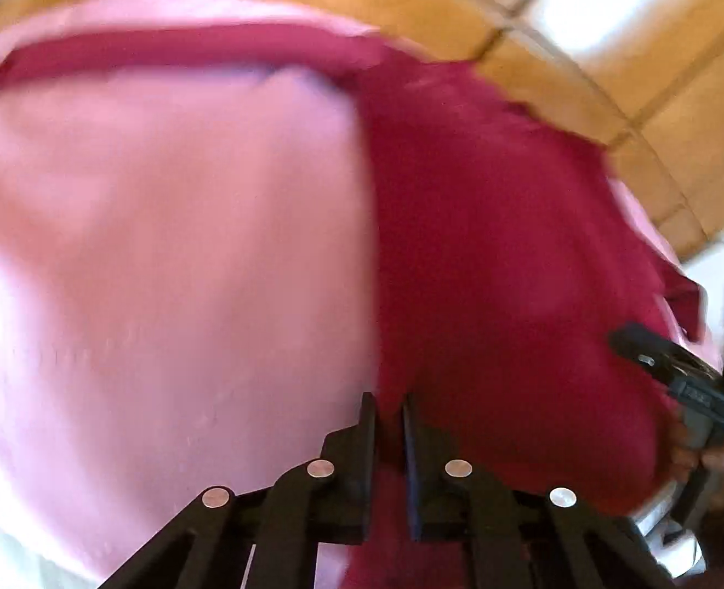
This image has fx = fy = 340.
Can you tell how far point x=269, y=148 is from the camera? 16.9 cm.
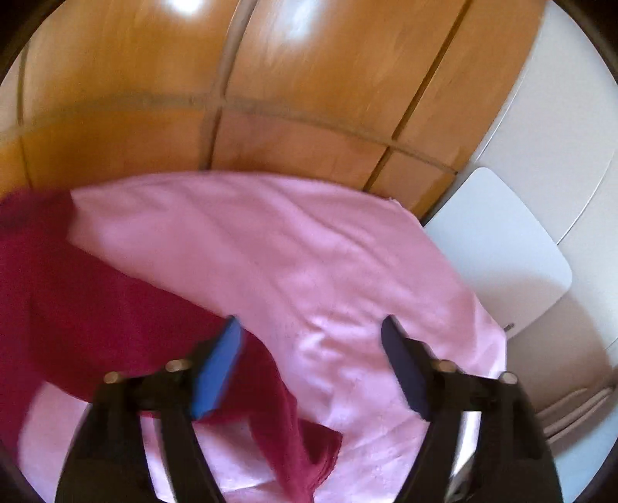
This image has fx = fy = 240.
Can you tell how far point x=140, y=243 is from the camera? 25.1 cm.
